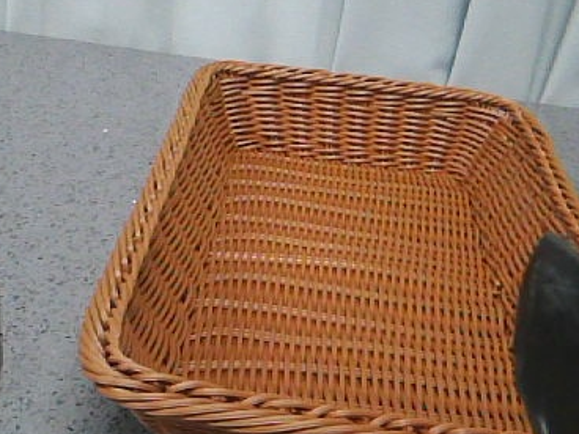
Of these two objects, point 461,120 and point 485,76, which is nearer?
point 461,120

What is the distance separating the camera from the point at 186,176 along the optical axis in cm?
43.6

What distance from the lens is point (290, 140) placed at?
564 mm

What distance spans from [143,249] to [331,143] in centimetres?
24.5

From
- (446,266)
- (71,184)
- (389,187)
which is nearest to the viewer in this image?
(446,266)

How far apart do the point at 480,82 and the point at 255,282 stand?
0.41 m

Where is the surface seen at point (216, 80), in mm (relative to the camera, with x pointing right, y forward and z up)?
(-52, 540, 96)

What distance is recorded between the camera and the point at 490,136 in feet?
1.81

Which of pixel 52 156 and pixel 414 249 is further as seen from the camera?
pixel 52 156

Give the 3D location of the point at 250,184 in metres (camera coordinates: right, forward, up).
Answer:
(-0.026, 0.523, 0.022)

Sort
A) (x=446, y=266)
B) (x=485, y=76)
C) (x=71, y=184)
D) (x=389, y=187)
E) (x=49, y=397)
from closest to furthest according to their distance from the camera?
(x=49, y=397)
(x=446, y=266)
(x=71, y=184)
(x=389, y=187)
(x=485, y=76)

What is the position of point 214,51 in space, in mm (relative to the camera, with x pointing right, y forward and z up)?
(-73, 740, 162)

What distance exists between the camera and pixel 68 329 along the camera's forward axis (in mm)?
395

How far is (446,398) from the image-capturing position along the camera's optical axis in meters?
0.38

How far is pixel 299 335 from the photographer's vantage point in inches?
15.74

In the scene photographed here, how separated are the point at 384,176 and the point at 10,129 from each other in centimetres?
27.6

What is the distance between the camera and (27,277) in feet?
1.39

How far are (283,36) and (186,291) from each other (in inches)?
15.55

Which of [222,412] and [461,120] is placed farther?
[461,120]

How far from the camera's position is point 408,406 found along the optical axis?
368mm

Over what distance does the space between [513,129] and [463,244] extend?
0.10 metres

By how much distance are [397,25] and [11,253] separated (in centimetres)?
42.8

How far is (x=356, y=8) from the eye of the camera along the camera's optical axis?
0.71 metres
